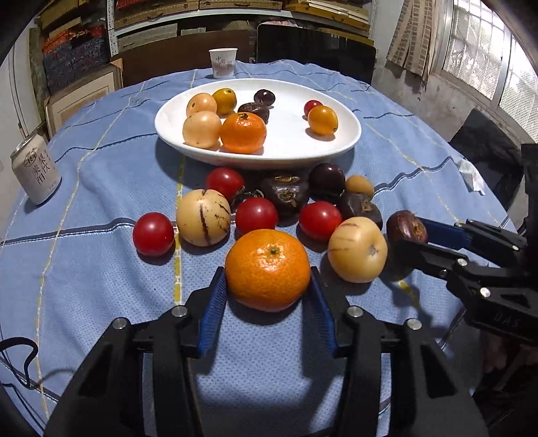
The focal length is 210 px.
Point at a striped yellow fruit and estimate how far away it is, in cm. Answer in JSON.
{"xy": [202, 217], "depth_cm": 12.5}
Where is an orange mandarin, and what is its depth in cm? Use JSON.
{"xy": [268, 269], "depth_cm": 9.7}
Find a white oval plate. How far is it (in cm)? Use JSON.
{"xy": [286, 134], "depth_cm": 23.4}
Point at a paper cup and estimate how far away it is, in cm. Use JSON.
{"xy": [223, 63], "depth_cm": 39.6}
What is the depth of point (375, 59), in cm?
114.2
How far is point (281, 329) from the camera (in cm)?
11.1
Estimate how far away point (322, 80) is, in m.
0.470
